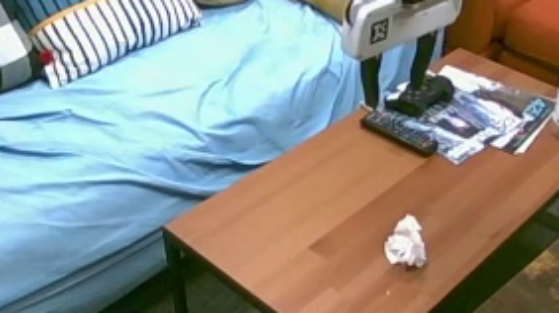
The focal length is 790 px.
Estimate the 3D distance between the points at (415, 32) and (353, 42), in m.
0.108
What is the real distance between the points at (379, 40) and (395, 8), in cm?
4.5
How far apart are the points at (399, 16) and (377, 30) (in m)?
0.042
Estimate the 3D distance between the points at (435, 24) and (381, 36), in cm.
10.5
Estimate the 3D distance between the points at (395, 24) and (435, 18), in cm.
7.9
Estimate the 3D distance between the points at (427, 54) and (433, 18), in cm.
6.2
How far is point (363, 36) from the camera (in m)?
1.000
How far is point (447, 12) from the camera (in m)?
1.093
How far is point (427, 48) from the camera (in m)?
1.115
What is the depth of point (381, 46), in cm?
103.3
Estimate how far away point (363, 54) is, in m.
1.016
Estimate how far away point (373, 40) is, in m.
1.017
